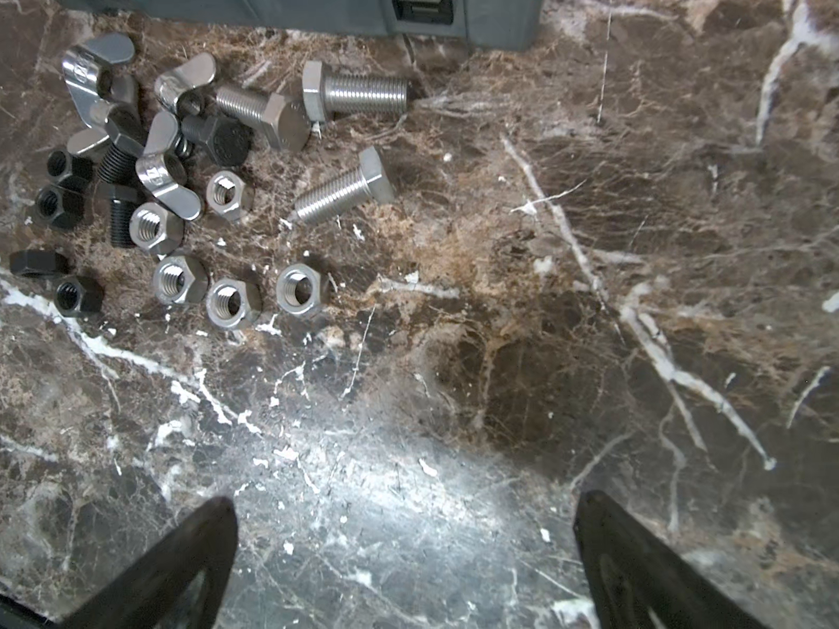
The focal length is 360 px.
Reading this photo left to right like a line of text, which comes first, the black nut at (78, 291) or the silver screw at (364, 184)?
the black nut
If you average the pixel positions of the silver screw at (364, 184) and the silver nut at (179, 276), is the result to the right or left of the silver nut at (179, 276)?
right
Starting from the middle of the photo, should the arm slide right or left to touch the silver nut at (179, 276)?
left
